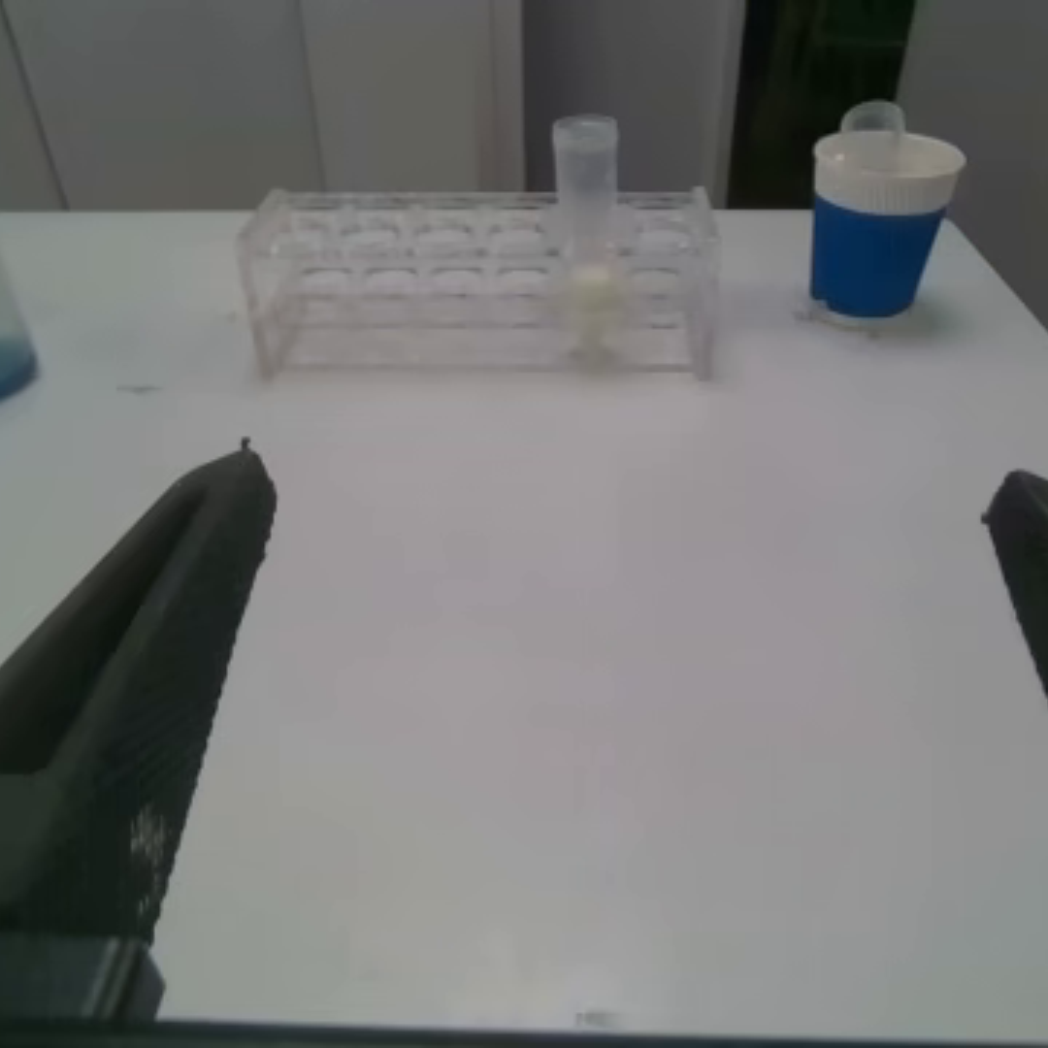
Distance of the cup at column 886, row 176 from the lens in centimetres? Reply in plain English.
The distance between the lens and the cup at column 886, row 176 is 47.8 cm.
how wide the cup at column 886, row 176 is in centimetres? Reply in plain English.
To fit around the cup at column 886, row 176, the fingers should spread 6.8 cm.
